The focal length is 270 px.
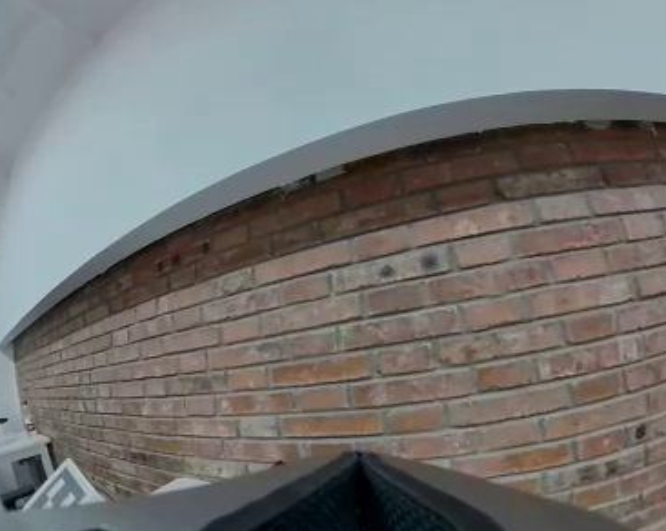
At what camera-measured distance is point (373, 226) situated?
22.27 inches

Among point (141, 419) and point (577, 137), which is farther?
point (141, 419)

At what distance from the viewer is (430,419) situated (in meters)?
0.447

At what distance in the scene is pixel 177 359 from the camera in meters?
0.696

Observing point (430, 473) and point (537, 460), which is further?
point (537, 460)

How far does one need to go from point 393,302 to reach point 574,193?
432 millimetres

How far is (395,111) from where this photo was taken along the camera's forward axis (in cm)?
44.3

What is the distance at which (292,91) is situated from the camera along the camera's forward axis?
533mm

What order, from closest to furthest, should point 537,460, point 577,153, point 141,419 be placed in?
point 537,460, point 577,153, point 141,419

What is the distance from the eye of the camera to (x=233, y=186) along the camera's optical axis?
575mm

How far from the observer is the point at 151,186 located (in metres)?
0.642

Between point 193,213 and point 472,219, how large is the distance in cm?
62.1

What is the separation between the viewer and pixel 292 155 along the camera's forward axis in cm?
51.5

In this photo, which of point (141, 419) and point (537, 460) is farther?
point (141, 419)

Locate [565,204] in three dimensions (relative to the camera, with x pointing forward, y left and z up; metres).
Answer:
(0.441, -0.447, 0.140)

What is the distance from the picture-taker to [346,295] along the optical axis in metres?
0.557

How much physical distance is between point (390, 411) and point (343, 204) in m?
0.442

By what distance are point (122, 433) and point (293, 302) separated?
86.7 centimetres

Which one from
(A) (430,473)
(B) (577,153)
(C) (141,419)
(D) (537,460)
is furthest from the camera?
(C) (141,419)

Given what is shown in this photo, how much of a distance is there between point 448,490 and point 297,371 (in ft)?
1.761

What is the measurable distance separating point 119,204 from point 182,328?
0.398 metres

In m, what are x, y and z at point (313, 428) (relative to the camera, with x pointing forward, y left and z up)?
(0.522, 0.046, -0.345)

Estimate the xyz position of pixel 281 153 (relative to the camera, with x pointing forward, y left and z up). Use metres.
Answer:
(0.506, 0.096, 0.208)
